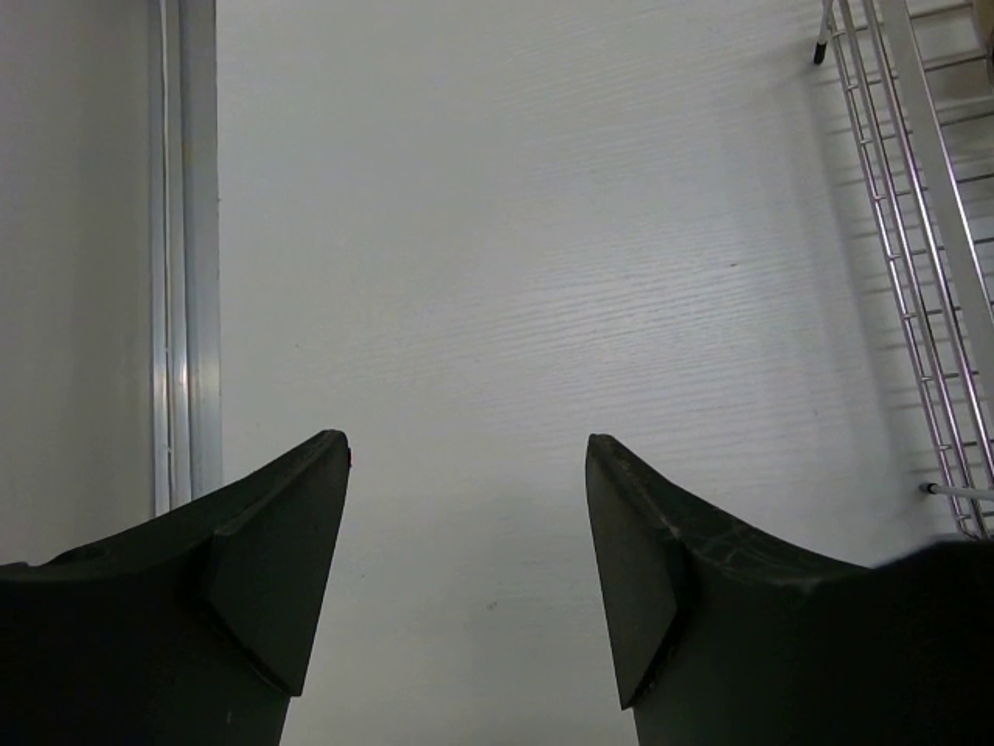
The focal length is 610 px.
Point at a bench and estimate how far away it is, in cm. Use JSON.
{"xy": [513, 233], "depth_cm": 35.1}
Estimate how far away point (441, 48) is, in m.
0.383
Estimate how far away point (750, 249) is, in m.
0.321
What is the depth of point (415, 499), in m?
0.335
